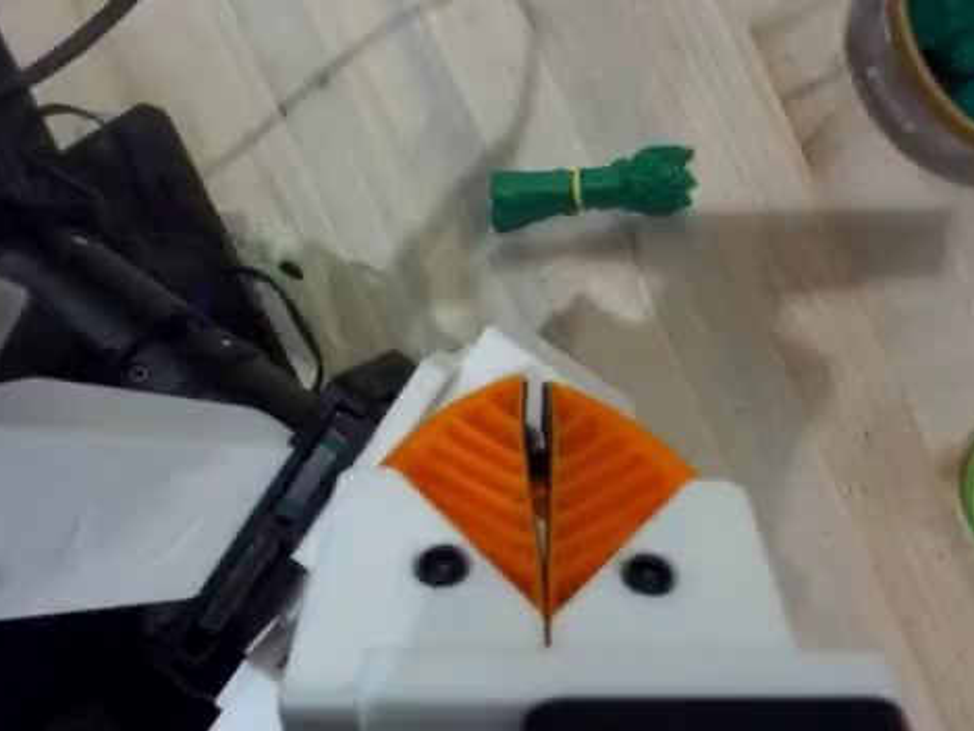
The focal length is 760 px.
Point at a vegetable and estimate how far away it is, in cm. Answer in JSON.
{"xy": [592, 185], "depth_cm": 35.4}
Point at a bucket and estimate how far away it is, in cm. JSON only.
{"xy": [935, 106], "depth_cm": 26.5}
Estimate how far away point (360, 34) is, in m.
0.389
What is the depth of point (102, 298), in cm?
22.9
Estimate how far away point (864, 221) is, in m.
0.358
